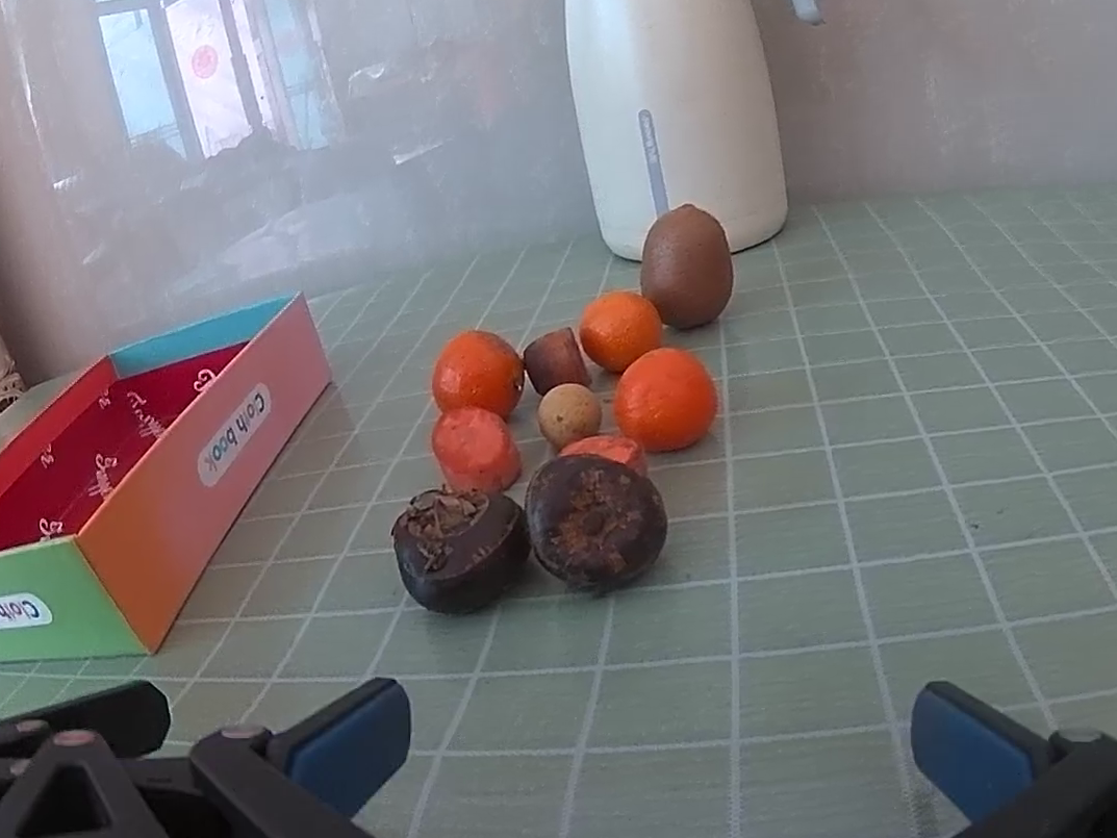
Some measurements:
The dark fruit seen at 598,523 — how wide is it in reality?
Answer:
Approx. 4.2 cm.
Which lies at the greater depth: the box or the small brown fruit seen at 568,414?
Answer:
The small brown fruit.
